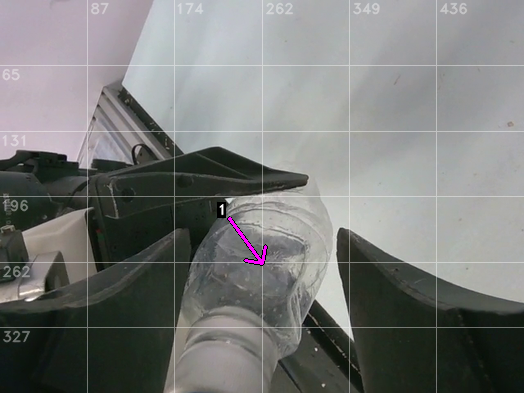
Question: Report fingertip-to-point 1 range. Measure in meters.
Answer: Around 0.019 m, I'd say.

